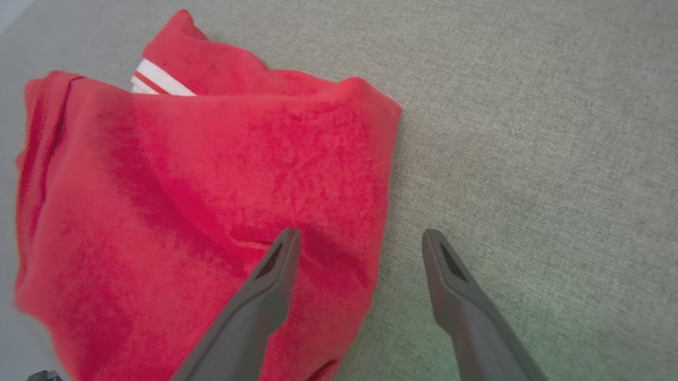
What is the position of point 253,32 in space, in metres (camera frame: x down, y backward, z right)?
(-0.114, -0.225, -0.062)

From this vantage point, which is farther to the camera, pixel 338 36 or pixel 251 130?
pixel 338 36

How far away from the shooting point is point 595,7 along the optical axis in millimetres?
163

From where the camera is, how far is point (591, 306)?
0.118m

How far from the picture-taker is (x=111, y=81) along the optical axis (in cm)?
25.6

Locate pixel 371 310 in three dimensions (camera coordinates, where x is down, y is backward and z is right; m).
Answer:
(0.055, -0.143, 0.015)

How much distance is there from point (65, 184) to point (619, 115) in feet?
0.861

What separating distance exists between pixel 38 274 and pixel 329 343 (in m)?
0.132

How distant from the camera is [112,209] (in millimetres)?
142

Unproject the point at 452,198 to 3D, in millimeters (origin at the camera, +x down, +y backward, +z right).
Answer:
(4, -146, 55)

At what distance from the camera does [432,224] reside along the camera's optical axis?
145 millimetres

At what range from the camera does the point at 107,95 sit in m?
0.158

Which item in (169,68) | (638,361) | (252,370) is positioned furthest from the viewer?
(169,68)

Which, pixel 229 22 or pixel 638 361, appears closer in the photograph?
pixel 638 361

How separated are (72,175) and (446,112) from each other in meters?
0.183

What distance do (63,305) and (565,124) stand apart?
24.2 centimetres

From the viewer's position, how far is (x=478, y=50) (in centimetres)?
17.0

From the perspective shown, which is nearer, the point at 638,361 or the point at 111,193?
the point at 638,361

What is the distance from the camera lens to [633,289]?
0.115 meters

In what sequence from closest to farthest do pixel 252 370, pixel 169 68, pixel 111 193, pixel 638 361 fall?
pixel 252 370, pixel 638 361, pixel 111 193, pixel 169 68

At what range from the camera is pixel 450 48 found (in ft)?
0.574

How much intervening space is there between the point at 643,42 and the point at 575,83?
4.8 centimetres

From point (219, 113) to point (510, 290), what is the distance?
0.149 metres
